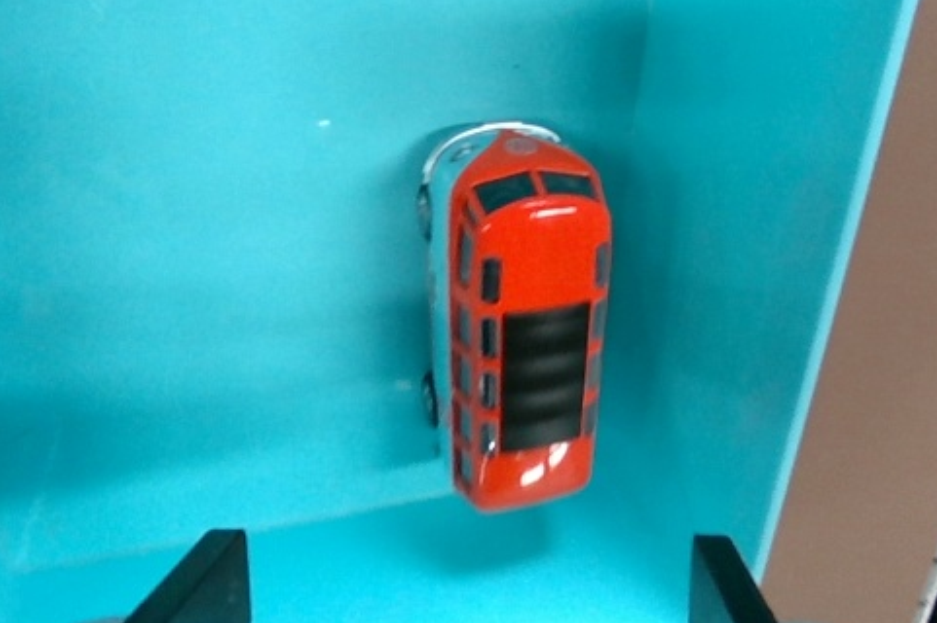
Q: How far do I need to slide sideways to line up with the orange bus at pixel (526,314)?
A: 1.1 cm to the right.
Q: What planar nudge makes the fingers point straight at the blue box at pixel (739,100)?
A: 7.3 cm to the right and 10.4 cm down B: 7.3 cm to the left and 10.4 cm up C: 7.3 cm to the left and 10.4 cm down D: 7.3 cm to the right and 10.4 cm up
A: D: 7.3 cm to the right and 10.4 cm up
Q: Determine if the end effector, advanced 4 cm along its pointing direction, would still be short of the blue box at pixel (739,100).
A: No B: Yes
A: B: Yes
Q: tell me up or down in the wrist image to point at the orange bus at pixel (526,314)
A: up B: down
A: A: up
